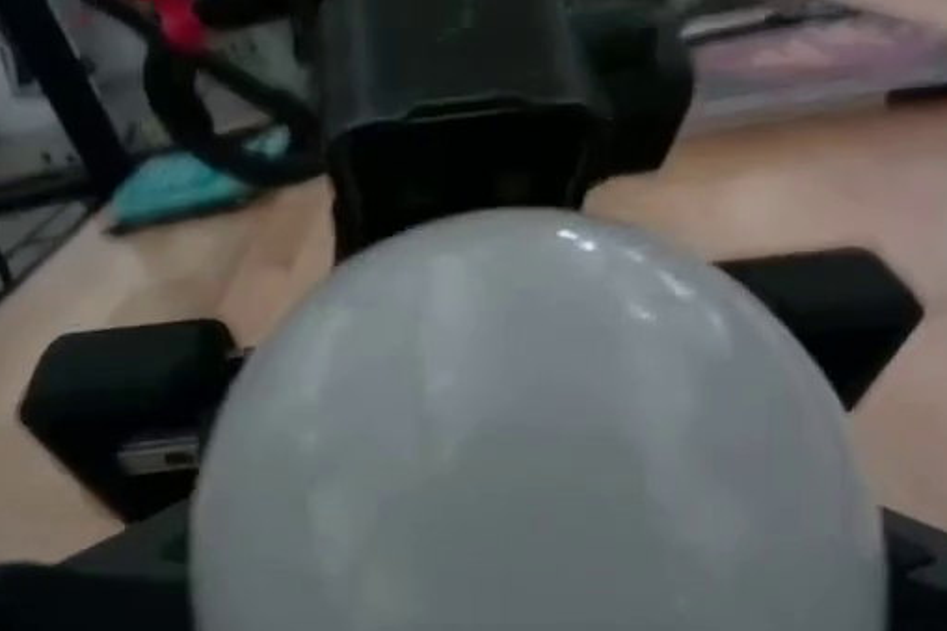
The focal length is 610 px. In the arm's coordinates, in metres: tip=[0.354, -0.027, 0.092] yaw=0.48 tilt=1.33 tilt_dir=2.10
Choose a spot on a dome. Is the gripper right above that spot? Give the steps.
Dome: pixel (531, 462)
Going straight down, the gripper lands: below the image
Offset right in the image ≈ 0.005 m
Offset up in the image ≈ -0.040 m (measured in the arm's xy plane; from this camera angle, the point appears above the landing spot)
Image right, in the arm's axes = (cos(yaw), sin(yaw)) = (cos(0.48), sin(0.48)) = (0.887, 0.462)
Image up, in the arm's axes = (-sin(yaw), cos(yaw)) = (-0.462, 0.887)
Move = offset right × image right + offset up × image up = 0.005 × (0.887, 0.462) + (-0.040) × (-0.462, 0.887) = (0.023, -0.033) m
Target = tip + move = (0.354, -0.027) + (0.023, -0.033) = (0.377, -0.060) m
Length of the move = √(0.023² + (-0.033)²) = 0.040 m
Lined up (within 0.02 m)? 0.040 ≥ 0.02, so no
